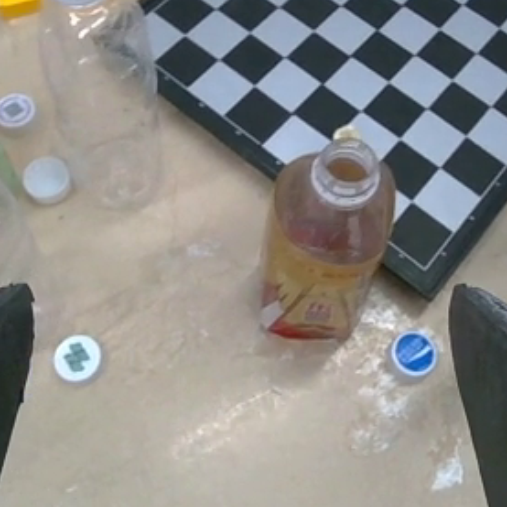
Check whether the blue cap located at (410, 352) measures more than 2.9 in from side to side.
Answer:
No.
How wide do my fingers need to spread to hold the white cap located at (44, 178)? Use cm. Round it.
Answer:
Roughly 3 cm.
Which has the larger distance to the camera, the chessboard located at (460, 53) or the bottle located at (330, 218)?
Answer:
The chessboard.
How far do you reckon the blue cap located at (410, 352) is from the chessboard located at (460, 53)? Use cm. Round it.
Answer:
Roughly 24 cm.
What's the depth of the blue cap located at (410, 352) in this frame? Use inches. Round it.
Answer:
Roughly 18 in.
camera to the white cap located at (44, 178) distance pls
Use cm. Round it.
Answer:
Roughly 49 cm.
